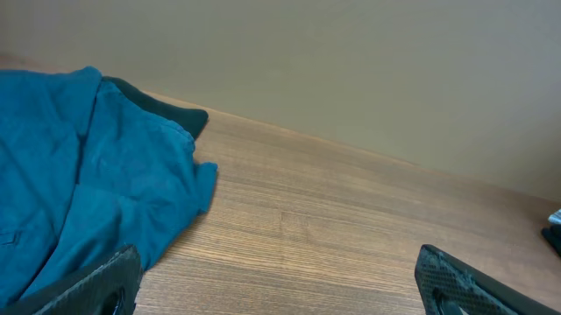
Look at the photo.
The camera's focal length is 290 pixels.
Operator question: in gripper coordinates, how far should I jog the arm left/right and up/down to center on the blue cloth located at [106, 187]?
0.19m to the left and 0.09m down
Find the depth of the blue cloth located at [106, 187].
0.31m
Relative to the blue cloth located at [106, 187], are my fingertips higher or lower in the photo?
Lower
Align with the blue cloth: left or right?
Left
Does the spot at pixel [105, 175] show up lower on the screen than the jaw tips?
No
